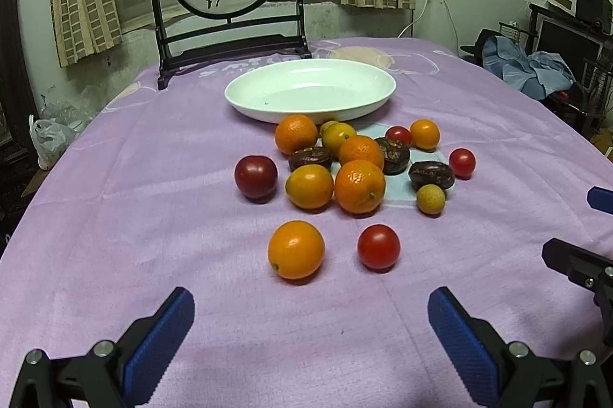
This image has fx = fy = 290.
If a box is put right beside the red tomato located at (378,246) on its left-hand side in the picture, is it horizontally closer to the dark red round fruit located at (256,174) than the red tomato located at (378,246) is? yes
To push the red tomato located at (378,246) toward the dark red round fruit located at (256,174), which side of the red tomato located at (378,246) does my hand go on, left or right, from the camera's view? right
